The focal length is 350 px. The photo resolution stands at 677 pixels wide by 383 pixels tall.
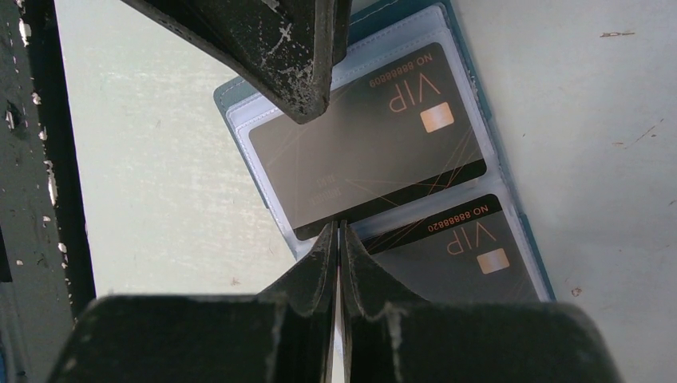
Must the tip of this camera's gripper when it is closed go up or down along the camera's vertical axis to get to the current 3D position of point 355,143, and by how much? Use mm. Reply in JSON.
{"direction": "up", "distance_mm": 36}

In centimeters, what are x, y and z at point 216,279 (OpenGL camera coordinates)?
(-6.6, -4.7, -18.2)

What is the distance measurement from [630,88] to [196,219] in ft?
0.640

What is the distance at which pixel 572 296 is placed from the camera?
15.2cm

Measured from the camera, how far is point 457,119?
130mm

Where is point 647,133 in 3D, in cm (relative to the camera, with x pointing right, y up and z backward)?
(11.8, 2.2, -13.1)

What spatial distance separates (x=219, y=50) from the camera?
0.093 m

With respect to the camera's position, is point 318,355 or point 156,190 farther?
point 156,190

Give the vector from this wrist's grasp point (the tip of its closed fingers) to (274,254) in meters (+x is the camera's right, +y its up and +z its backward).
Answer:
(-0.032, -0.014, -0.022)

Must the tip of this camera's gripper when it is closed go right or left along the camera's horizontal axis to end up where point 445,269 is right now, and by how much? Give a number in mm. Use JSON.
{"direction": "right", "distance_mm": 46}

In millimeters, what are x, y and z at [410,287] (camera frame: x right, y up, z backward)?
(30, -42, -149)

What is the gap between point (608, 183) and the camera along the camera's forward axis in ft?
0.451

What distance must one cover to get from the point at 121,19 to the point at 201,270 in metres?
0.125

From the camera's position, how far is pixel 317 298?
0.238ft

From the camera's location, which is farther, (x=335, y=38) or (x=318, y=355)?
(x=335, y=38)

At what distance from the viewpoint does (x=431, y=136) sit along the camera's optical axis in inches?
5.25

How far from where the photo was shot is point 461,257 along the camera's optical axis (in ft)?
0.467

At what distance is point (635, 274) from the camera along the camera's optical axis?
14.5cm

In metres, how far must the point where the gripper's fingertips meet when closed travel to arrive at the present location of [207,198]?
0.069

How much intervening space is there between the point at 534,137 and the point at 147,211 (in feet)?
0.610

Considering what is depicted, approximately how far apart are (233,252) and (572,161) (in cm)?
15.9

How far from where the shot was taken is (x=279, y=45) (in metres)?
0.092

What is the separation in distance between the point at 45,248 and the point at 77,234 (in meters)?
0.023

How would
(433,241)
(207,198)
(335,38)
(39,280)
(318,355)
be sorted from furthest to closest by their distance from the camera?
(39,280) > (207,198) > (433,241) > (335,38) > (318,355)

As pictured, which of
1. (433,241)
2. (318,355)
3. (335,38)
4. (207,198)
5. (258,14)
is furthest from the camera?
(207,198)

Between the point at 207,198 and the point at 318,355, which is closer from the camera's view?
the point at 318,355

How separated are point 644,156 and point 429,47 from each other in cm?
9.5
